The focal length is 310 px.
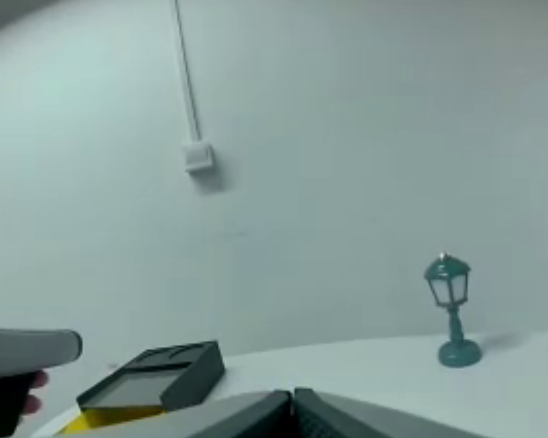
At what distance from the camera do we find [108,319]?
0.98 m

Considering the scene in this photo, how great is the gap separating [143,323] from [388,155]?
1008 millimetres

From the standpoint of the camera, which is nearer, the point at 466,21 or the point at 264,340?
the point at 264,340

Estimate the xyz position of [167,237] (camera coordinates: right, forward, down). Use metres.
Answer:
(-0.346, 0.996, 0.058)

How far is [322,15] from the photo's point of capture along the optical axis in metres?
1.06

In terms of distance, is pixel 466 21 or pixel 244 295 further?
pixel 466 21

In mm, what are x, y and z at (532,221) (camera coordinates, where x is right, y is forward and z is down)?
(1033, 1015, -6)

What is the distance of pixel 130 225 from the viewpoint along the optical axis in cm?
100.1

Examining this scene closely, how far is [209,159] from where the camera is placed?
97.2cm

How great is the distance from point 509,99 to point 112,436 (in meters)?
1.53

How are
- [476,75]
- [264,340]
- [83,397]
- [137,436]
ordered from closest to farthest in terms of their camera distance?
[137,436] < [83,397] < [264,340] < [476,75]

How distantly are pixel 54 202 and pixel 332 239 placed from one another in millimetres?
987

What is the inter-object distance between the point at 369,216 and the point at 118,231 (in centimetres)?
84.1

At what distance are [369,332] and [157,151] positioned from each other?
0.94m

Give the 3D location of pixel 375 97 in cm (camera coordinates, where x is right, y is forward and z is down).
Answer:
(35.5, 103.6, -43.6)

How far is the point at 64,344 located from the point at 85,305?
97.7cm

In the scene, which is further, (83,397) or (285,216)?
(285,216)

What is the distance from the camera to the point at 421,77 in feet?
3.44

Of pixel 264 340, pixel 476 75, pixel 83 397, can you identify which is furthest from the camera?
pixel 476 75

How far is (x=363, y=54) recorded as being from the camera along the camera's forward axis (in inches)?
41.35

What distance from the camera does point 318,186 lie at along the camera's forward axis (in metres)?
1.01

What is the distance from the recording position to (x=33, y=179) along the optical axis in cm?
102.1

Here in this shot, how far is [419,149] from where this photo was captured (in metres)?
1.02
